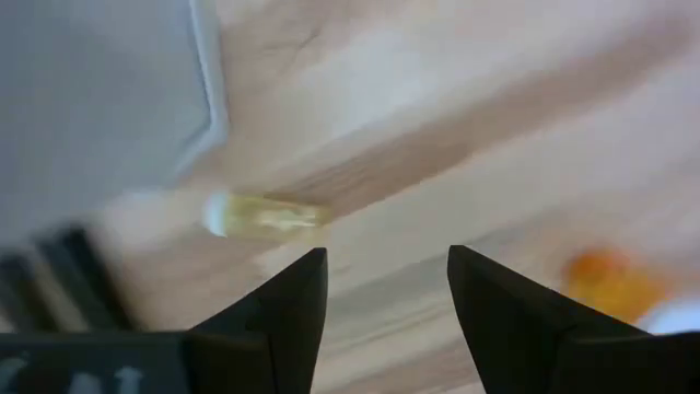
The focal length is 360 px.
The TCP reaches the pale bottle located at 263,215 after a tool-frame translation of 2.7 inches to the left, 1.2 inches down and 4.4 inches forward.
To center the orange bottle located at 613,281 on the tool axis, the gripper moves 5.7 inches to the right and 2.4 inches down.
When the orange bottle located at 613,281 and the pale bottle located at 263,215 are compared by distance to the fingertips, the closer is the pale bottle.
